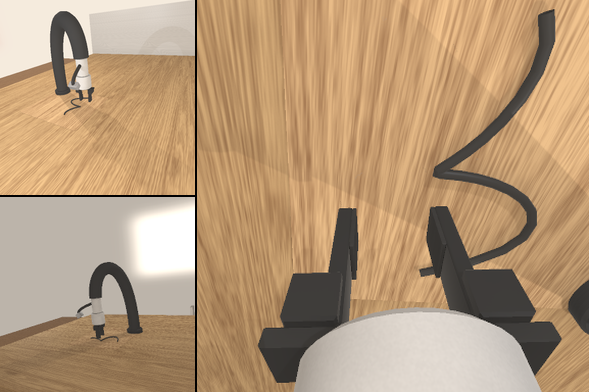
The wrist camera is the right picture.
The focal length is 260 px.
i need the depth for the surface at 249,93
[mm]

126 mm

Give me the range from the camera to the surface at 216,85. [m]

0.122 m

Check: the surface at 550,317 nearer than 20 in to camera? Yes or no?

yes

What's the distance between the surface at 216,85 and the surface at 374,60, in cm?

7.8 cm

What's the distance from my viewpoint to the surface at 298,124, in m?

0.136 m

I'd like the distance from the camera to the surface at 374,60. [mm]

123 mm

